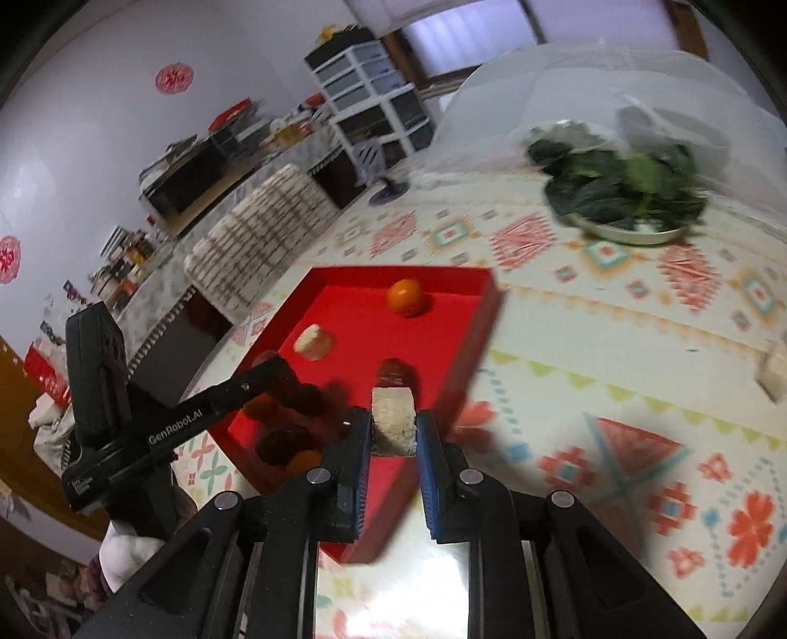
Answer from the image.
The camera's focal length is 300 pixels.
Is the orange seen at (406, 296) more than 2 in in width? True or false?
False.
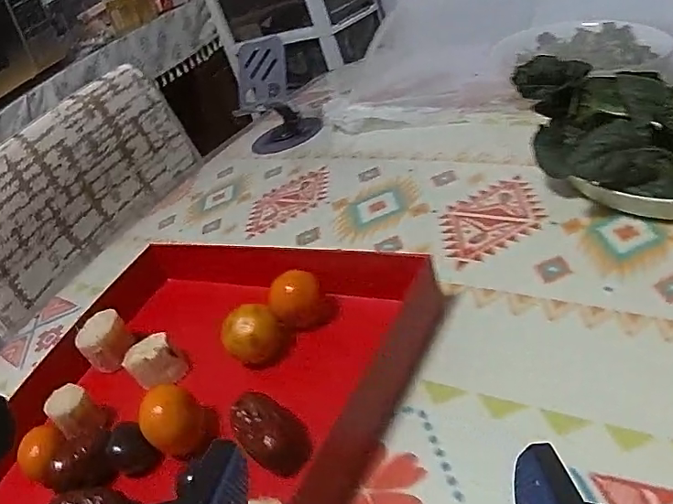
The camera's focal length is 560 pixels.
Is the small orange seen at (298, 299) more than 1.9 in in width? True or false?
False.
